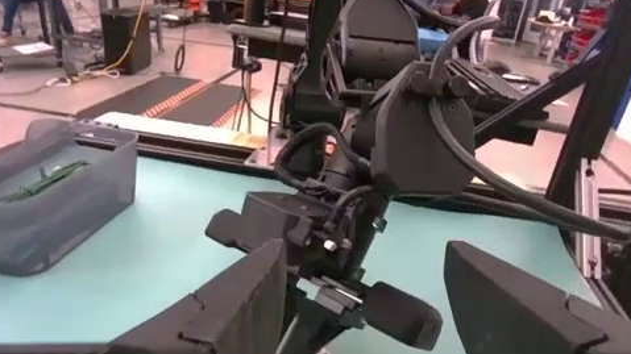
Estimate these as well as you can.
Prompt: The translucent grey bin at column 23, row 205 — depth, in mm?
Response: approximately 404 mm

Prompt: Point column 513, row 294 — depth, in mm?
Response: approximately 73 mm

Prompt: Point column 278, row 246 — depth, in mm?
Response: approximately 100 mm

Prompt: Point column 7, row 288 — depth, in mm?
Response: approximately 415 mm

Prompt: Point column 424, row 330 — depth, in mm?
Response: approximately 260 mm

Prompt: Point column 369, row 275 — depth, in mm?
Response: approximately 494 mm

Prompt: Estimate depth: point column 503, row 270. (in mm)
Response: approximately 85 mm

